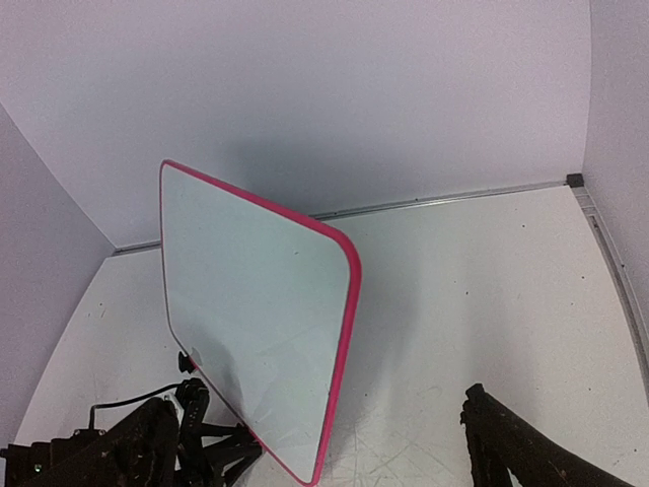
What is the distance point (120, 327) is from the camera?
2.086ft

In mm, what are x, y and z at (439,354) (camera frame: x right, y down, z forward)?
(144, 129, 381)

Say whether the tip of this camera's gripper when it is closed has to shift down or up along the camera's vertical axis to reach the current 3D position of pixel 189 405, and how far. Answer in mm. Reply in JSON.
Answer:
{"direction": "down", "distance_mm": 100}

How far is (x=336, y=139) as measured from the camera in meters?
0.550

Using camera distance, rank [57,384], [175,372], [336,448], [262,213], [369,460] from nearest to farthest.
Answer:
[262,213]
[369,460]
[336,448]
[175,372]
[57,384]

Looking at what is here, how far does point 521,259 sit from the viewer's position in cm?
42.1

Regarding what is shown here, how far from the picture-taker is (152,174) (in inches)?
26.93

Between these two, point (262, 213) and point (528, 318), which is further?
point (528, 318)

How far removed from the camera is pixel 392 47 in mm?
418

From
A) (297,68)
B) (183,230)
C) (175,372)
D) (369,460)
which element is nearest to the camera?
(369,460)

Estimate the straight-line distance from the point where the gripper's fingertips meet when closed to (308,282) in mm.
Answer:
147

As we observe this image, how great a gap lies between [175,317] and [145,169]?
1.214ft

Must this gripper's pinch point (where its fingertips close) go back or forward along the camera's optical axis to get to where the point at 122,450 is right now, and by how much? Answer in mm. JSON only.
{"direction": "back", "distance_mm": 27}

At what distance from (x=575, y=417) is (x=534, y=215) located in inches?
11.91

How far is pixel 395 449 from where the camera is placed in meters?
0.322

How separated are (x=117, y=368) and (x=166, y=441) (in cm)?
59.4

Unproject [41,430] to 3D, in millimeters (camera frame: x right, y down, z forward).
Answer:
(-584, 392, 503)

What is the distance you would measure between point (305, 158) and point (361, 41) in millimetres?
229

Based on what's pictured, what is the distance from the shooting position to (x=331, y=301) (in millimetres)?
225

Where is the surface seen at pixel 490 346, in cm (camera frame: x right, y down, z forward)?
(20.1, 11.8, 36.1)

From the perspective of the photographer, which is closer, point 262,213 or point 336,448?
point 262,213

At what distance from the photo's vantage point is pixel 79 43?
0.461 meters

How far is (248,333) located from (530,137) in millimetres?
497

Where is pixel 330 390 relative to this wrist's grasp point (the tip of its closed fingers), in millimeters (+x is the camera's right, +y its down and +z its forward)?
(7, 56, 149)

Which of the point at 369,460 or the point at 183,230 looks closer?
the point at 369,460

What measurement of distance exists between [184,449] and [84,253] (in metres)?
0.768

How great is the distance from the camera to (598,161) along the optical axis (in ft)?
1.353
